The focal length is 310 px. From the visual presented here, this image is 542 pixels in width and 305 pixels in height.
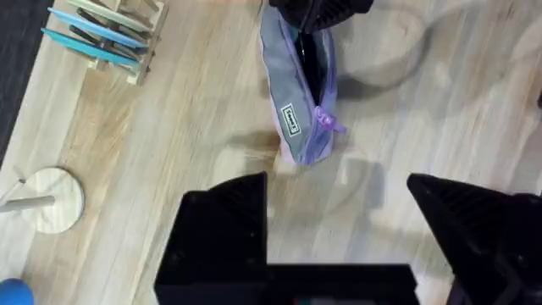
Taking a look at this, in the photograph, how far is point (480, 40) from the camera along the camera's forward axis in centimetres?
43.0

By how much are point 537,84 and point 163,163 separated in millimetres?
541

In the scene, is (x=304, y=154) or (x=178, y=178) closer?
(x=304, y=154)

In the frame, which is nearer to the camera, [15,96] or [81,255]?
[81,255]

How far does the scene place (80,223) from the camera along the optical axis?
18.72 inches

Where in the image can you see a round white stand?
[47,199]

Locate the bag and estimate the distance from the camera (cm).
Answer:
(295, 93), 36.7 cm

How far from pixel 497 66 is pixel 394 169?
0.200 m

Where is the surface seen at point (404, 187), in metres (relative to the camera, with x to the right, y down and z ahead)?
(0.192, 0.045, 0.435)

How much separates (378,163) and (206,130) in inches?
10.04

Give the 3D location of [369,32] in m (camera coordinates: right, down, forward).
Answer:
(0.145, -0.176, 0.443)

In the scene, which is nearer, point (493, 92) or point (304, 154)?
point (304, 154)

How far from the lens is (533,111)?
423 mm

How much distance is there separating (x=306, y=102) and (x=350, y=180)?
14.8 centimetres

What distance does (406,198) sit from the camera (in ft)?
1.428

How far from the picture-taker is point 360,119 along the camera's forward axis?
442 millimetres

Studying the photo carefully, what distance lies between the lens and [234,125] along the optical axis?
0.457m

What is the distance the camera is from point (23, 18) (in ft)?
4.630

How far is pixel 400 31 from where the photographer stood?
439mm
